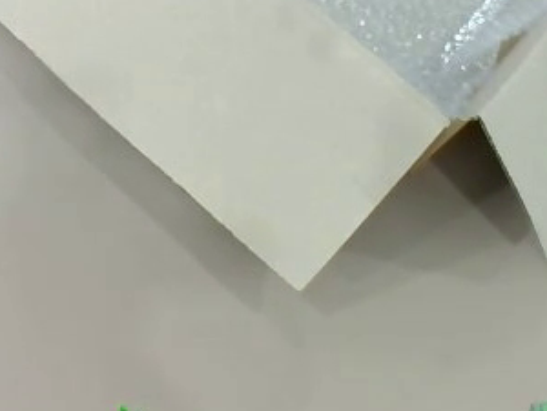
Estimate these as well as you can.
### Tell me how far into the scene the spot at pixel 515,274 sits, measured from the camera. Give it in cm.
40.7 cm

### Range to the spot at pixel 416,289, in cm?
40.3 cm

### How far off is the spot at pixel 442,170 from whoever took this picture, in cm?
41.9 cm

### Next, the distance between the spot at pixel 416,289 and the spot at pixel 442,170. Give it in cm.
7.9 cm

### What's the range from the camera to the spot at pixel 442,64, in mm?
416 mm

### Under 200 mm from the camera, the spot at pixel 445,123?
No

